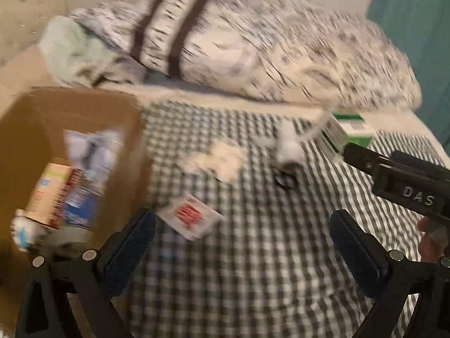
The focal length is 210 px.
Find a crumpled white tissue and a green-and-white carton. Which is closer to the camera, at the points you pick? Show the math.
Crumpled white tissue: pixel (216, 160), depth ≈ 31.4 cm
Green-and-white carton: pixel (350, 129), depth ≈ 35.2 cm
Depths: 31.4 < 35.2
Answer: crumpled white tissue
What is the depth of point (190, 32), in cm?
39.0
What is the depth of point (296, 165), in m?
0.354
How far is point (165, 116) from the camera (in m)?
0.411
